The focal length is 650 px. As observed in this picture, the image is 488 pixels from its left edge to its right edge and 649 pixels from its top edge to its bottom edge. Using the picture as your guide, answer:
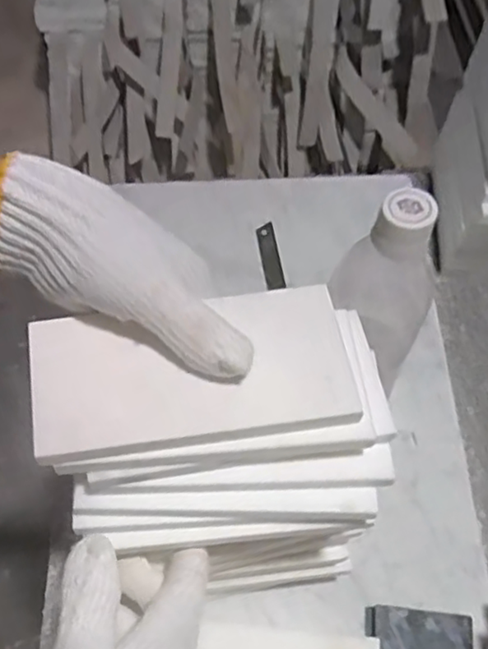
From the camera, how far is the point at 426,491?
1.668 ft

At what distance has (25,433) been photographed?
4.626ft

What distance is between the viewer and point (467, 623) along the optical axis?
43.4 centimetres

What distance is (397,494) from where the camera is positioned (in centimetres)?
50.4

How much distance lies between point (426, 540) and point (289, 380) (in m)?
0.252

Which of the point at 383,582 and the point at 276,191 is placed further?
the point at 276,191

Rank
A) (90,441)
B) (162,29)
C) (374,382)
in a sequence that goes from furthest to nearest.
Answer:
(162,29) → (374,382) → (90,441)

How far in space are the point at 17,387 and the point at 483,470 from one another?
4.032 feet

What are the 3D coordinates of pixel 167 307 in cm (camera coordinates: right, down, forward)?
(-3.4, -0.5, 29.1)

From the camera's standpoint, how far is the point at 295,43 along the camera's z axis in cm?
160.5

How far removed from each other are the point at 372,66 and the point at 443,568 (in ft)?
4.039

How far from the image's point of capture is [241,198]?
0.682 metres

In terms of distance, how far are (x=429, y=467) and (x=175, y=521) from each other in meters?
0.277

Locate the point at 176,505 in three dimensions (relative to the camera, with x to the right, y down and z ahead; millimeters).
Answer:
(-33, 90, 307)

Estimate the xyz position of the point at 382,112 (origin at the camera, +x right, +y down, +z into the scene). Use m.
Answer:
(0.295, -0.442, 1.610)

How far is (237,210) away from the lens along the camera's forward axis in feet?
2.191

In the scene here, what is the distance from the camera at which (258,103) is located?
1.593 m

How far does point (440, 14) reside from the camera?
55.52 inches

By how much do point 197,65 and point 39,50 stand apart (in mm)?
483

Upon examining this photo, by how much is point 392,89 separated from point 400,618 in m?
1.381

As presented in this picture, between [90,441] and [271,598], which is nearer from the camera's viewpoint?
[90,441]

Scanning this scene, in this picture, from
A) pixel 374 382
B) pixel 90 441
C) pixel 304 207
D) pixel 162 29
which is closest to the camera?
pixel 90 441

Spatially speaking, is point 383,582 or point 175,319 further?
point 383,582
